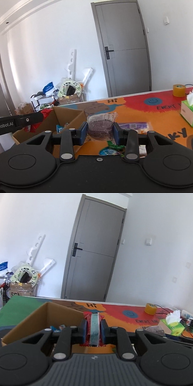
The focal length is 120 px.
pixel 49,200 depth value (meters): 1.4
pixel 106,284 depth value (meters): 2.3
pixel 137,285 depth value (meters): 1.5
pixel 5,230 depth value (meters): 1.3
pixel 95,305 depth value (meters): 0.6
pixel 140,315 depth value (meters): 0.6
